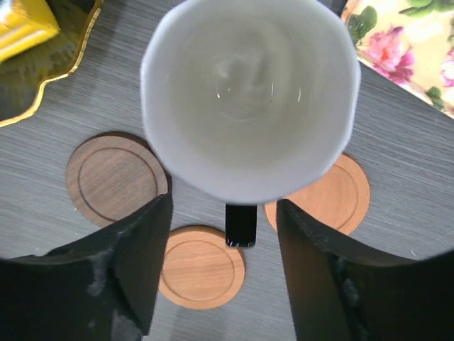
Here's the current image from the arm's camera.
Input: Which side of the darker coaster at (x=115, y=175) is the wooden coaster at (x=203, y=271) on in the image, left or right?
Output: right
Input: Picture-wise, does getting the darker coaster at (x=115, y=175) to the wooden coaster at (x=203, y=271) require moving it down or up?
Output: down
